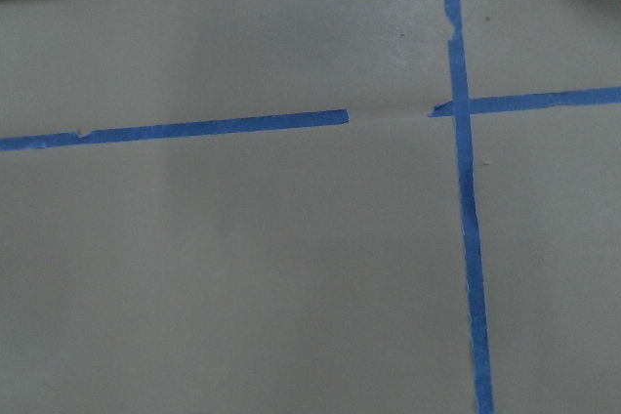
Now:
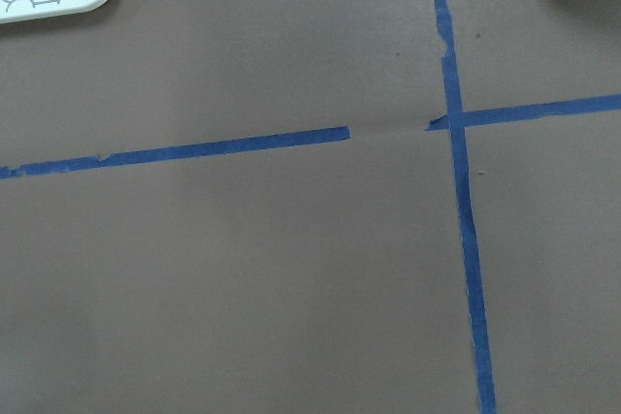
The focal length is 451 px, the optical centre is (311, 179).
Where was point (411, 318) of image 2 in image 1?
[407, 314]
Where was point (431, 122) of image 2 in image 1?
[435, 108]
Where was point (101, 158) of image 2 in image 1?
[81, 135]
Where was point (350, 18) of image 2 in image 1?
out of view
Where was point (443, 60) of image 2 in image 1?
[450, 43]
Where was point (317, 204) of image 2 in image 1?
[312, 191]
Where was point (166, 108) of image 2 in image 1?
[153, 84]
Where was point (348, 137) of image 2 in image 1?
[346, 120]
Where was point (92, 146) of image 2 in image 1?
[72, 122]
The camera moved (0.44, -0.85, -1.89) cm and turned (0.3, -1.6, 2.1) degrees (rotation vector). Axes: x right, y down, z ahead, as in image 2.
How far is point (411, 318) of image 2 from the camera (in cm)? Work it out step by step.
Same point in image 1: (407, 314)
Lens distortion: small
Corrected for the turn = (407, 314) rotated by (-0.3, 1.6, -2.1) degrees = (425, 314)
Parallax in x = 425 − 411 = 14 px
Pixels from centre = 425 − 311 = 114 px
Depth = (focal length × move right − pixels from centre × move ahead) ÷ parallax = (451 × 0.44 − 114 × (-1.89)) ÷ 14 = (198.44 − (-215.46)) ÷ 14 = 413.9 ÷ 14 = 29.6 cm
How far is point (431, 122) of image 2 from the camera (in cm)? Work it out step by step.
Same point in image 1: (435, 108)
Lens distortion: small
Corrected for the turn = (435, 108) rotated by (-0.3, 1.6, -2.1) degrees = (446, 105)
Parallax in y = 105 − 122 = -17 px
Pixels from centre = 105 − 179 = -74 px
Depth = (focal length × move down − pixels from centre × move ahead) ÷ parallax = (451 × (-0.85) − (-74) × (-1.89)) ÷ (-17) = (-383.35 − 139.86) ÷ (-17) = -523.21 ÷ (-17) = 30.8 cm
